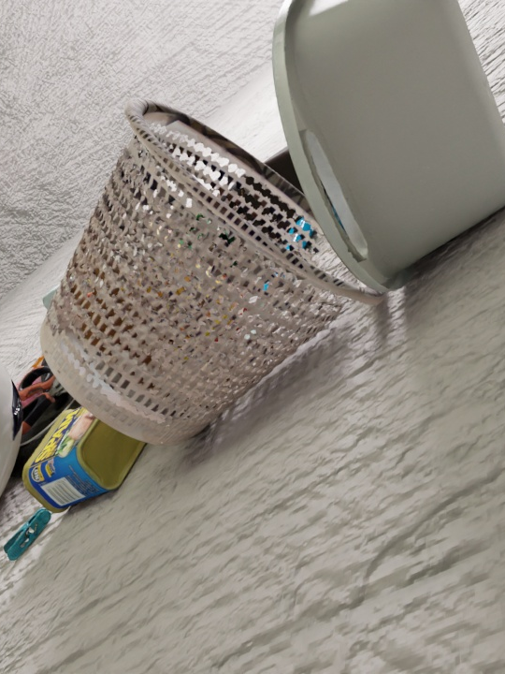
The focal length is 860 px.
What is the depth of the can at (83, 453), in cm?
75.9
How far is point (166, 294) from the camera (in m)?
0.738
